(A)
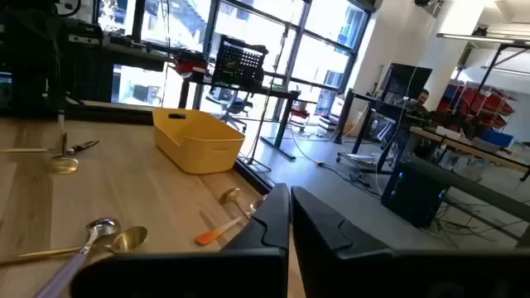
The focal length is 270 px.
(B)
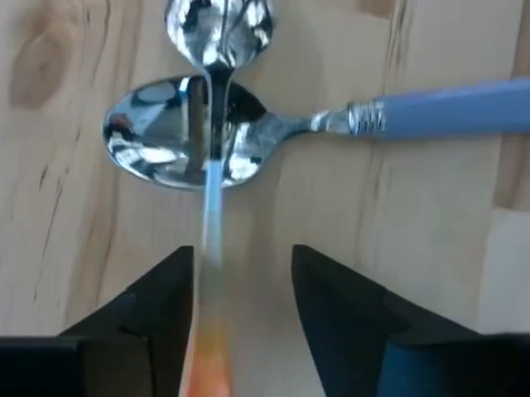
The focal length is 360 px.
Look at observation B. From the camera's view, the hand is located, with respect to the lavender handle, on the left.
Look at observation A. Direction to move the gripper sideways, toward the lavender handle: left.
